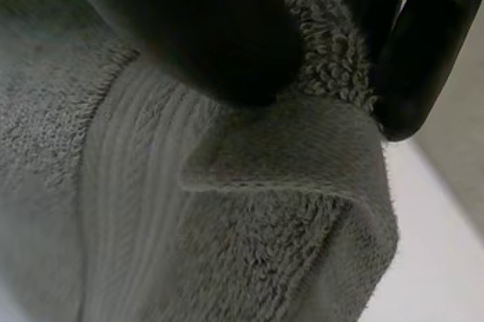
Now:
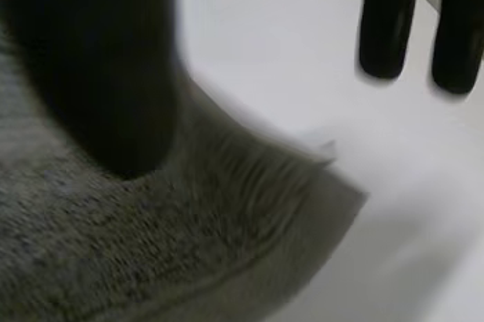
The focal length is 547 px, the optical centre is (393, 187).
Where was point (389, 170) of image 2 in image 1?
out of view
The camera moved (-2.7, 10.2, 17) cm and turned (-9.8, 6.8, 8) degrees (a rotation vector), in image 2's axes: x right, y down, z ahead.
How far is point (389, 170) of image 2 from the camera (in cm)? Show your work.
Same point in image 1: out of view, so can't triangulate
Depth ≈ 27.1 cm
